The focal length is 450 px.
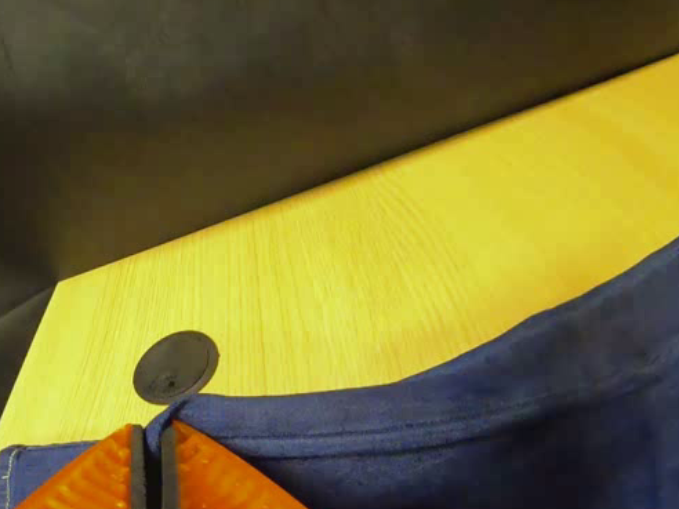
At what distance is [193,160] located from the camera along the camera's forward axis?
275 millimetres

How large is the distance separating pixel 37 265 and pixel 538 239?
1.178 feet

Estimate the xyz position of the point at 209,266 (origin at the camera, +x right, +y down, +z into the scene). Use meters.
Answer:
(-0.088, 0.010, 0.291)

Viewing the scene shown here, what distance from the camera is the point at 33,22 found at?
0.568ft

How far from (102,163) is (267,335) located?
16.6 cm

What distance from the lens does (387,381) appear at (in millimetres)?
200

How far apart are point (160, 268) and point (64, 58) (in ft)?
0.594

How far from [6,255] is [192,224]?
0.156 metres

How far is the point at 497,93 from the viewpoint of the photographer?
0.302 meters

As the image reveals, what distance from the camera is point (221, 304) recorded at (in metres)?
0.263

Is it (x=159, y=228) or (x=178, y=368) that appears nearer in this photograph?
(x=178, y=368)

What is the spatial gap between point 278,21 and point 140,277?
0.224 metres

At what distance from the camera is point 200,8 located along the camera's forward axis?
8.11 inches

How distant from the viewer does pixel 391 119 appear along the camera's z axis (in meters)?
0.295

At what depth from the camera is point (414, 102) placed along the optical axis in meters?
0.290

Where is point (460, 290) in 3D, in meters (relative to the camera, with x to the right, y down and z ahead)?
(0.066, 0.021, 0.231)

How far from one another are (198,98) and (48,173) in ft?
0.389

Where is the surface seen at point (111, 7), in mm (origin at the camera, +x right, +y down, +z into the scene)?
(-112, -160, 187)

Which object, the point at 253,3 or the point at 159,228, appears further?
the point at 159,228

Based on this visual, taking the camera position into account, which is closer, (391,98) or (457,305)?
(457,305)

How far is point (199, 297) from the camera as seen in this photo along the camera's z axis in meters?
0.271
